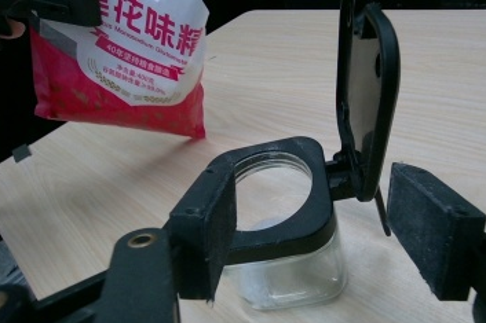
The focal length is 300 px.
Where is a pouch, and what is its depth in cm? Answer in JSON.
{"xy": [125, 62], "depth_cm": 24.5}
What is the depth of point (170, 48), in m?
0.241
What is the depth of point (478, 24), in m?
0.406
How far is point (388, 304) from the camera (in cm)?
18.2
